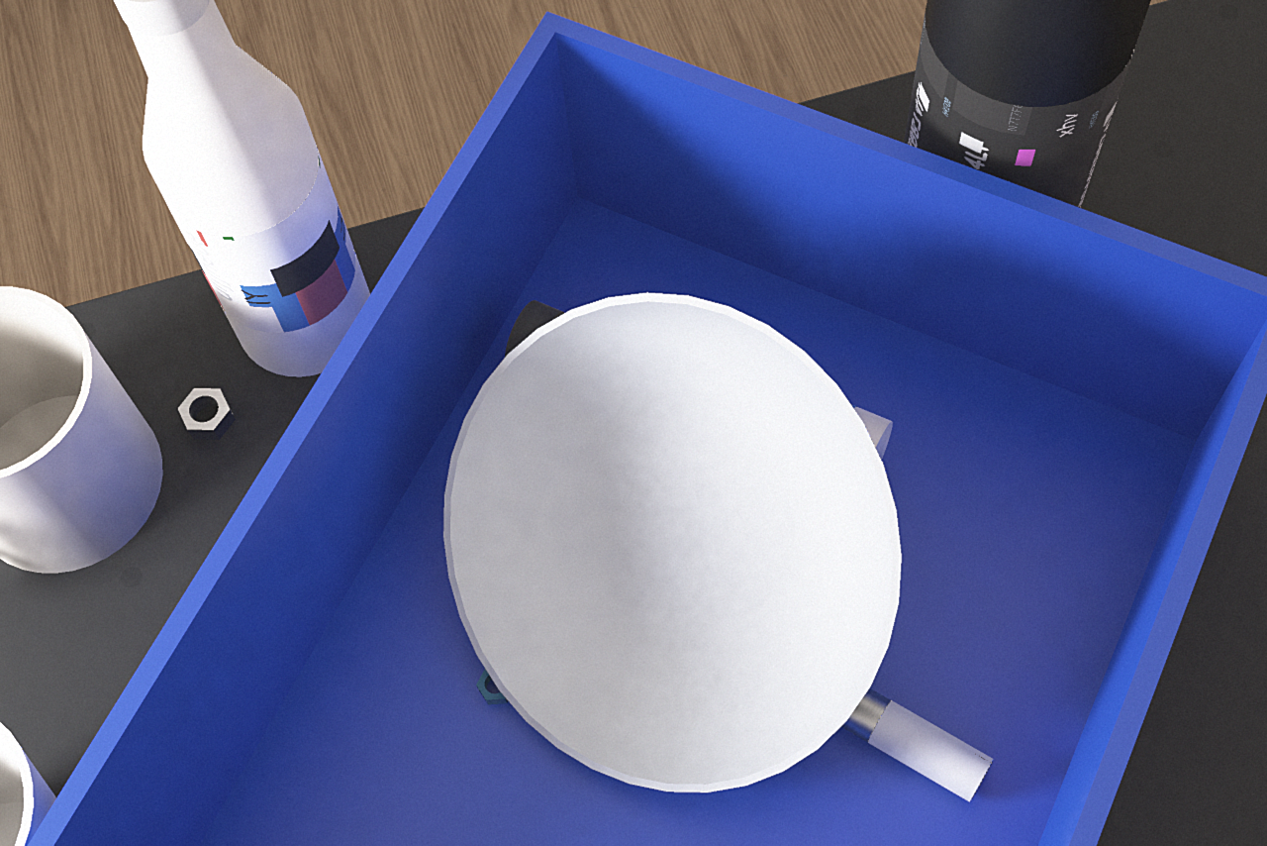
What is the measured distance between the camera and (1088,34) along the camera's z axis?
585mm

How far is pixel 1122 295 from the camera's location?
2.152 ft

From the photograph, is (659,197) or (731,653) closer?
(731,653)

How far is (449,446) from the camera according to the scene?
0.735 metres

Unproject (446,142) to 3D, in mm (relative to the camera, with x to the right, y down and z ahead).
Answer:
(-192, -289, 1810)

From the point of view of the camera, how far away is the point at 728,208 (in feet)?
2.406

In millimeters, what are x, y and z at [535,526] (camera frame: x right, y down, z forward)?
(-39, 41, 695)

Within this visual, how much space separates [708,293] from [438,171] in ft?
3.537

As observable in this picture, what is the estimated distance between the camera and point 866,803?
66.3 cm

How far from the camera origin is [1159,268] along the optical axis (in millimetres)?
631

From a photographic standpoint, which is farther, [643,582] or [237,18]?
[237,18]

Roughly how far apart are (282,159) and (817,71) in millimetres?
1264

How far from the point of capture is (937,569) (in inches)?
27.63

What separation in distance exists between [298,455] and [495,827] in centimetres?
16.5

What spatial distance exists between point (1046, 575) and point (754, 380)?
150mm

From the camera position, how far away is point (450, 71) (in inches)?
72.74
